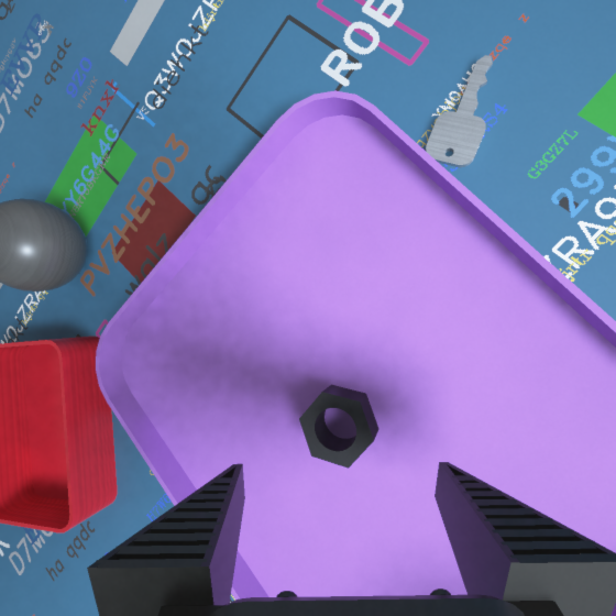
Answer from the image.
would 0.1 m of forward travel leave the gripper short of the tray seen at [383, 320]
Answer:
No.
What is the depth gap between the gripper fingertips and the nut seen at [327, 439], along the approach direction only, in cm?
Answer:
Approximately 4.4 cm.
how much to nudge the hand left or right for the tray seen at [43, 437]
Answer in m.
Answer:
0.202 m left.
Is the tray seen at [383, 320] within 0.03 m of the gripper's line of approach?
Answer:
No.
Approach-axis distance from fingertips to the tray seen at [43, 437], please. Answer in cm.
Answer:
Approximately 11.5 cm.
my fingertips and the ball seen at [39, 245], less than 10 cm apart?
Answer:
No.
